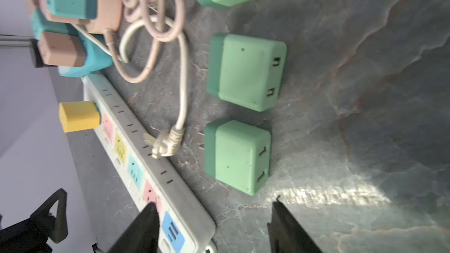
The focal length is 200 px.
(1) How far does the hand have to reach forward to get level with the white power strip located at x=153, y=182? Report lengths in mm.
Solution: Roughly 99 mm.
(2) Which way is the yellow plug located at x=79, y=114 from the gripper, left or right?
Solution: Left.
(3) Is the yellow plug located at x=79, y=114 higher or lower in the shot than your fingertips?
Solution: Higher.
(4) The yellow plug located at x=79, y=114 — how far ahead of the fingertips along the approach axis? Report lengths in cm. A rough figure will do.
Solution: Roughly 18 cm.
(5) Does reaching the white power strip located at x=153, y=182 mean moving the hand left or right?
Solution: Left.
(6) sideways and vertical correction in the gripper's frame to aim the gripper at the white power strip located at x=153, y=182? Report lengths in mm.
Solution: Left 66 mm / down 84 mm.
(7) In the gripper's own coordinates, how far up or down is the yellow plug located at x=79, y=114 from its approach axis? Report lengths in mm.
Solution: Down 46 mm.
